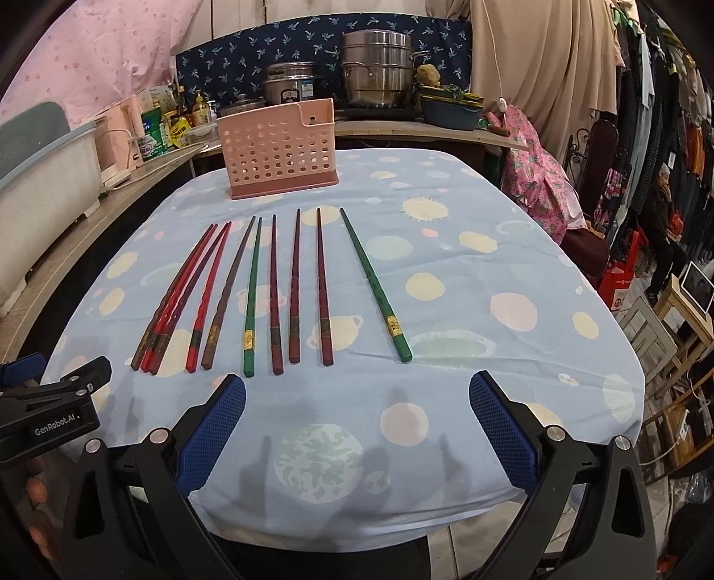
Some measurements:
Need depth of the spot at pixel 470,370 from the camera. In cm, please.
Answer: Close to 18.1 cm.
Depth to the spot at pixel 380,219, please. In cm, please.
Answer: Around 33.6 cm.
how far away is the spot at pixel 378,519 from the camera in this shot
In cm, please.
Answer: I'd say 12.2 cm.
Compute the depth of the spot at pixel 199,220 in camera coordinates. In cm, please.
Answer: Estimated at 37.3 cm.
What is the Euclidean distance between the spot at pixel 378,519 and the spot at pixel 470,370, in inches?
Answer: About 4.6 in, straight-line.
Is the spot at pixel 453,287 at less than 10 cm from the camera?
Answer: no
